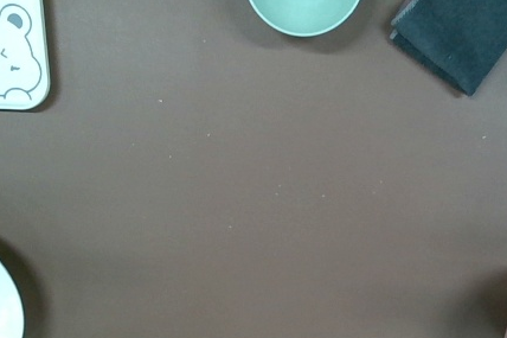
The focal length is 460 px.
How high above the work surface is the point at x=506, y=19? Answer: ~0.016 meters
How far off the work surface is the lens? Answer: ~0.540 meters
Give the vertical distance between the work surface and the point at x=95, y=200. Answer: ~0.000 meters
